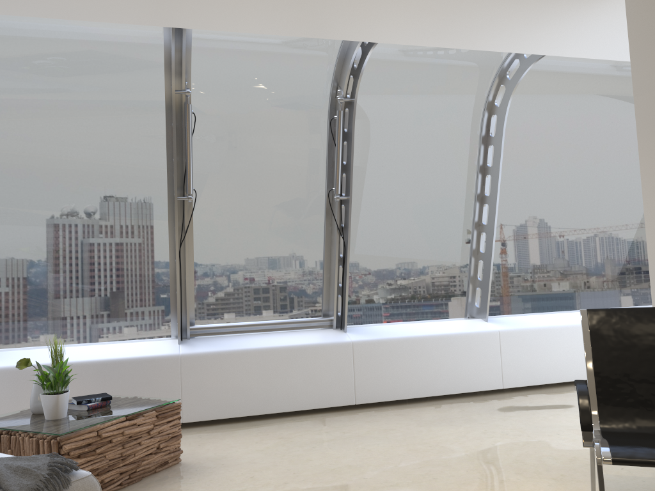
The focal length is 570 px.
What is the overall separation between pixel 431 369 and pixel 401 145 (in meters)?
2.18

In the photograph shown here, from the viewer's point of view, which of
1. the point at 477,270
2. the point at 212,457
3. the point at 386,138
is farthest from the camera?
the point at 477,270

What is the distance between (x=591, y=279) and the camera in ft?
21.3

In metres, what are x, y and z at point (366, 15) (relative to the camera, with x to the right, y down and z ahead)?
(0.26, -1.51, 3.71)

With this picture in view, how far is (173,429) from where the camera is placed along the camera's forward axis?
3778 millimetres

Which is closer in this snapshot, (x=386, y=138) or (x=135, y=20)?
(x=135, y=20)

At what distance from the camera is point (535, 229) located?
6.16m

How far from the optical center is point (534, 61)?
499cm

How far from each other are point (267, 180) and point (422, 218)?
1.64 metres

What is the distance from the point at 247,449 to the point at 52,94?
3.21m

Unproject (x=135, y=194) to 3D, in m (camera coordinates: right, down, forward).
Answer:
(-1.68, -0.45, 4.97)

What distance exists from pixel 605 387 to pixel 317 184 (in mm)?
3247

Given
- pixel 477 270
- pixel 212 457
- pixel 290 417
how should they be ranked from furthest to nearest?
1. pixel 477 270
2. pixel 290 417
3. pixel 212 457

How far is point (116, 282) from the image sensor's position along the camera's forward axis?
16.7 ft

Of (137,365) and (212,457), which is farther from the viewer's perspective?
(137,365)

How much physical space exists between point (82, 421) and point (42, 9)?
2.48m

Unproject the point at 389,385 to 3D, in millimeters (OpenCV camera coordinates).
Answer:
(582, 1311, 5297)

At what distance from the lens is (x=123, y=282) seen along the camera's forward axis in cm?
509

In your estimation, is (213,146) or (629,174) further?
(629,174)

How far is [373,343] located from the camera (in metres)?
5.29

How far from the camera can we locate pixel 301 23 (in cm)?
379

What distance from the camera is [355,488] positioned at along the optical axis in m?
3.19

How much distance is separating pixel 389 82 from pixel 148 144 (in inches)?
88.4
